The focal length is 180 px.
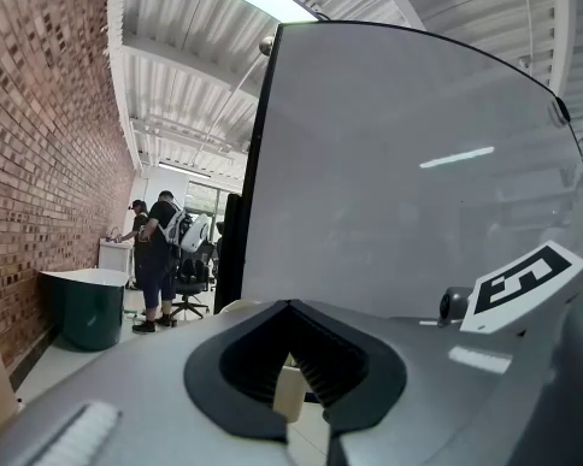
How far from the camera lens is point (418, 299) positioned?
0.794 feet

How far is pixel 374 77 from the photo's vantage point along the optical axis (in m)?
0.289

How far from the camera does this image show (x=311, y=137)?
29.1cm

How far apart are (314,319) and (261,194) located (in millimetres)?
236

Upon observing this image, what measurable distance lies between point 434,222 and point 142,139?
4.204 m

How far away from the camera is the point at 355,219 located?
0.268 metres

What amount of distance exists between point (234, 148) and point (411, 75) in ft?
10.609

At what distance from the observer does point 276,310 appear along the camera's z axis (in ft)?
0.326

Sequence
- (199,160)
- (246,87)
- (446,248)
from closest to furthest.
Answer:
(446,248) < (246,87) < (199,160)

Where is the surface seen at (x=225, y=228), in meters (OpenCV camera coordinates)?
(-0.102, -0.007, 0.273)

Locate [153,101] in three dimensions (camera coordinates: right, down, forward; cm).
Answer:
(-206.4, -193.1, 188.7)

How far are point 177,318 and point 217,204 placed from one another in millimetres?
2312

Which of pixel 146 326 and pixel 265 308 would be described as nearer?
pixel 265 308

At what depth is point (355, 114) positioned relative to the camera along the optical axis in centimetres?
28.5

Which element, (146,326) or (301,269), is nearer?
(301,269)

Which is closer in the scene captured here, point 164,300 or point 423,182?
point 423,182

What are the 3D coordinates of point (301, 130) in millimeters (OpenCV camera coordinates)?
(20, -183, 294)

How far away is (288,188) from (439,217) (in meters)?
0.251

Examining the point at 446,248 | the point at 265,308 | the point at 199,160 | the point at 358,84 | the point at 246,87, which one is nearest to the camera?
the point at 265,308

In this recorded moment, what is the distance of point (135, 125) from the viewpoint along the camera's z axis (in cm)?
211.5

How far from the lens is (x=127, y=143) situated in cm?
213.2

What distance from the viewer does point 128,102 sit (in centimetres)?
177.3

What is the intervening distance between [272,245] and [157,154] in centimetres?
419.3
